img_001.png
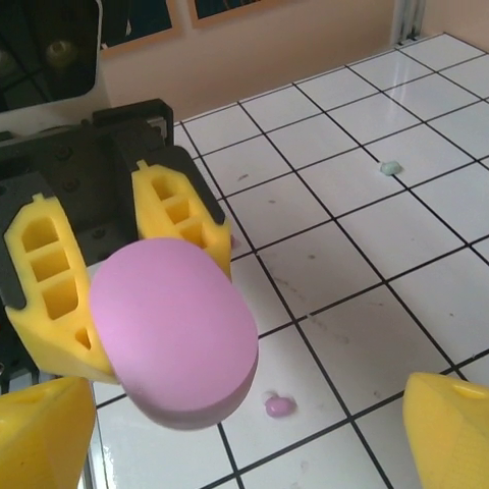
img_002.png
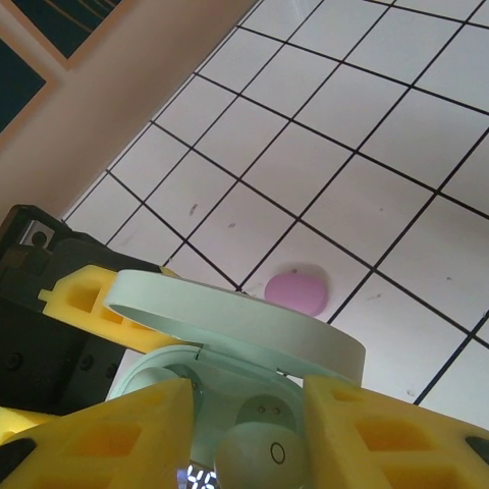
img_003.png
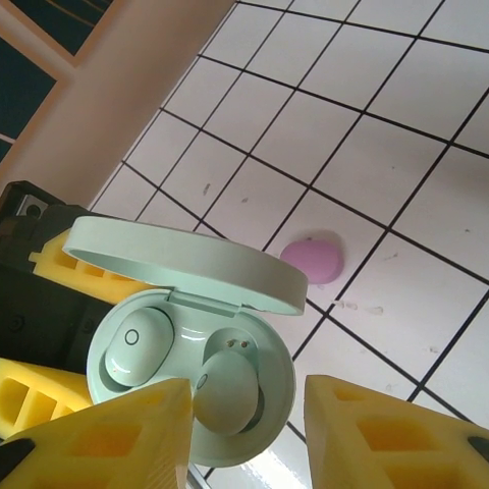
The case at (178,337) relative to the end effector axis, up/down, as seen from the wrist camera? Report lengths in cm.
0.3 centimeters up
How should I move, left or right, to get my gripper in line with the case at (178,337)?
left
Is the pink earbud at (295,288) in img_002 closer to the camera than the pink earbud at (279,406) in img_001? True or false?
false
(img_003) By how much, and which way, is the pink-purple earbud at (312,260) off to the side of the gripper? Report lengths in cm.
7.1 centimeters to the right
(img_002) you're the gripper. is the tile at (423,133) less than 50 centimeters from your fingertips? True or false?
true
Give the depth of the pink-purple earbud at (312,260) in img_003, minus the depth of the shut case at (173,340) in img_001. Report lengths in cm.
29.9 centimeters
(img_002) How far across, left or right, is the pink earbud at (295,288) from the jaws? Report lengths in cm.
5.5 centimeters to the right
